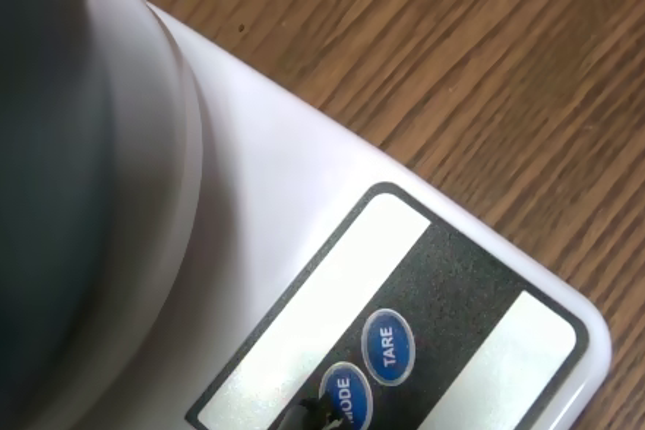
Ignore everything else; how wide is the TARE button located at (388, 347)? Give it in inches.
around 0.4 inches
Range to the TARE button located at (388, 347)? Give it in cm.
around 10.0 centimeters
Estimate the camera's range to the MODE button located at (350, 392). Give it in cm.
around 9.9 centimeters
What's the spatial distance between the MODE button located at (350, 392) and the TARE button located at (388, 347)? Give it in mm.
around 12 millimeters
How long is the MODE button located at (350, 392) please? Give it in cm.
around 1.2 centimeters
